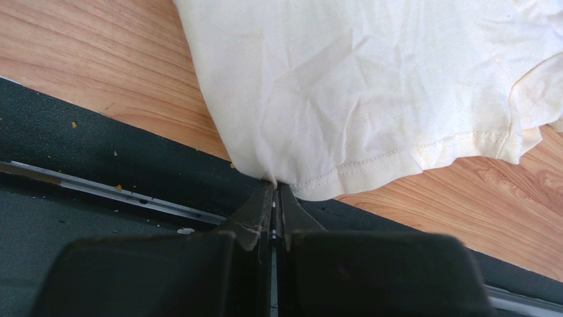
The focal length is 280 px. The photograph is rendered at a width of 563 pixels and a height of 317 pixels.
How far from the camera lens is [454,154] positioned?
0.543 ft

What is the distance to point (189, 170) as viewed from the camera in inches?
5.41

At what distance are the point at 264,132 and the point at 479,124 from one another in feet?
0.419

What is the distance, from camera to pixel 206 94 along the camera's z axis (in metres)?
0.112

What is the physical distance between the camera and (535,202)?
229mm

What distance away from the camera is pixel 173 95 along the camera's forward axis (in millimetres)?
111

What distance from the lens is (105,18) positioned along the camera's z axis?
0.095 meters

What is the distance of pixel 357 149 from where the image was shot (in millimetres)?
144

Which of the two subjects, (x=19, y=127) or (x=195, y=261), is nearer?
(x=195, y=261)

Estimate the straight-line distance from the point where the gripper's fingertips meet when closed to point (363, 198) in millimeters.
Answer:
53

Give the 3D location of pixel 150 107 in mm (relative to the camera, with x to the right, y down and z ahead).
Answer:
(-50, -19, 110)

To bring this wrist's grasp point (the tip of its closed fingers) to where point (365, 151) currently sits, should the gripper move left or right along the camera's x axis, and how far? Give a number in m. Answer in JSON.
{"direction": "right", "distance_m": 0.046}

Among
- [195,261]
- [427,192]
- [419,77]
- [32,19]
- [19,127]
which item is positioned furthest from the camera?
[427,192]

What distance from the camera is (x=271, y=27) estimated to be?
0.373 ft

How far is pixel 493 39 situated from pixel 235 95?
0.142 meters

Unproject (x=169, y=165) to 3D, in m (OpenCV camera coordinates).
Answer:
(-0.052, 0.004, 0.134)

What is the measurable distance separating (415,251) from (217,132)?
10.1cm

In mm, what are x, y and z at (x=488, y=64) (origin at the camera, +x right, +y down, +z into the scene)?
(115, -51, 153)

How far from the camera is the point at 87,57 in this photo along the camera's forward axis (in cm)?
9.7

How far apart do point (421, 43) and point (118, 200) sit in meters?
0.163

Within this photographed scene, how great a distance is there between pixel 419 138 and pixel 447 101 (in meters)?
0.025

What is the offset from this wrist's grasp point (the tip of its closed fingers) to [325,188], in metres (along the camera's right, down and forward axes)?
(0.025, -0.001, -0.004)

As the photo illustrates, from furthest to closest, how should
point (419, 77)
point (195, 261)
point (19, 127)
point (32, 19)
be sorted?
point (419, 77)
point (19, 127)
point (32, 19)
point (195, 261)

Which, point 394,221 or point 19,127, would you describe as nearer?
point 19,127

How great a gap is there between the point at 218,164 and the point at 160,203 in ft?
0.119

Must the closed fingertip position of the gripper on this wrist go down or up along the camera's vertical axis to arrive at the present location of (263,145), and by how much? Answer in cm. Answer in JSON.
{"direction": "up", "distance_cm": 2.2}
